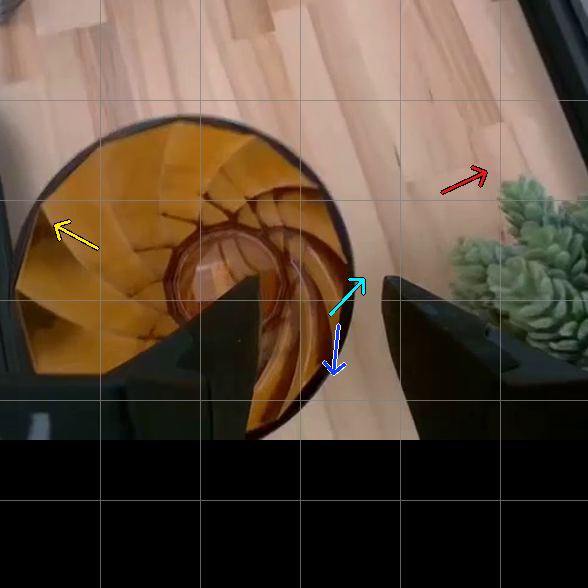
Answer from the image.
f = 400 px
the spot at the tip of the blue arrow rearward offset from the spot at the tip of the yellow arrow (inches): 4.0
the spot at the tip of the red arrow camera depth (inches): 9.2
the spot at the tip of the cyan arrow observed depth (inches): 8.6
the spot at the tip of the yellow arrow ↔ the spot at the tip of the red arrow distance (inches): 8.7
